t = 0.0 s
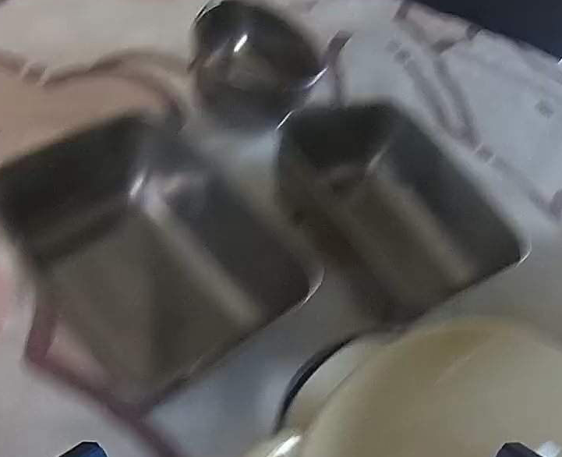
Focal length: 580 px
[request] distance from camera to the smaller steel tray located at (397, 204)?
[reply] Roughly 375 millimetres.
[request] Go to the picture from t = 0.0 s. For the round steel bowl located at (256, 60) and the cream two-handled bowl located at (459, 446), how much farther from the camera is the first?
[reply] Roughly 224 millimetres.
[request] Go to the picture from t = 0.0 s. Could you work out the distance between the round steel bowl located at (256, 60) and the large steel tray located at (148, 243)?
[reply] Roughly 186 millimetres.
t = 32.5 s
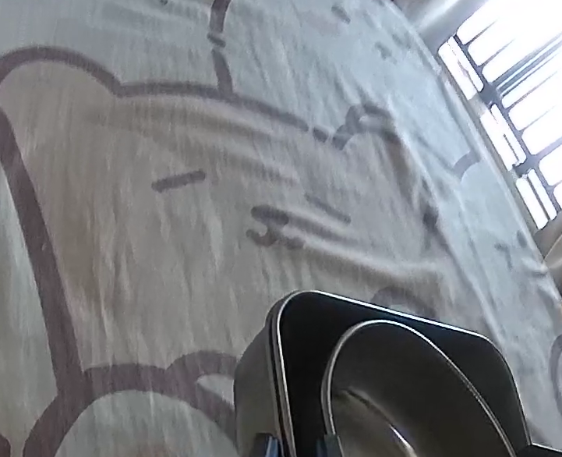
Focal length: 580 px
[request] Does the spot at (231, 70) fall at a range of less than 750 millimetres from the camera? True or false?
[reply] True.
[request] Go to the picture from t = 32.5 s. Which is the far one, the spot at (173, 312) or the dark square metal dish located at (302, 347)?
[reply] The spot at (173, 312).
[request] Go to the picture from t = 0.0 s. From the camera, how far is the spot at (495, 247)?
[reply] Roughly 329 millimetres.
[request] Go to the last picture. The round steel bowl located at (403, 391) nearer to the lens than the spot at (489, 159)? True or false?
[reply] True.
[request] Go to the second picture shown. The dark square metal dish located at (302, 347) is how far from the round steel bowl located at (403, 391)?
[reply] Roughly 50 millimetres.
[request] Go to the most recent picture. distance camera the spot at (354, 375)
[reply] Roughly 211 millimetres.
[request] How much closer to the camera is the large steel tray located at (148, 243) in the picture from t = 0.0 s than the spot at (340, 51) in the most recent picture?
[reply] 202 millimetres.
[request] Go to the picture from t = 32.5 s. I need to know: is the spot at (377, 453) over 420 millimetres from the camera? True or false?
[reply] False.
